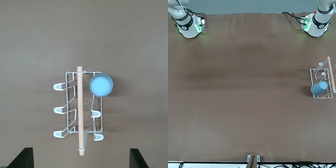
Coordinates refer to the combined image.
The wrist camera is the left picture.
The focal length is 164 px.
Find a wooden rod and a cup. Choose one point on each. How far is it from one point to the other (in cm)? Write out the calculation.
Wooden rod: pixel (79, 111), depth ≈ 44.8 cm
Cup: pixel (101, 85), depth ≈ 45.0 cm
Offset across the image ≈ 9.2 cm
Depth offset = 45.0 - 44.8 = 0.2 cm
Straight-line distance = sqrt(offset across the image^2 + depth offset^2) = sqrt(9.2^2 + 0.2^2) = 9.2 cm
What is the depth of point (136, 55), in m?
0.593
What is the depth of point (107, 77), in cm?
45.9
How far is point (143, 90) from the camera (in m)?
0.609
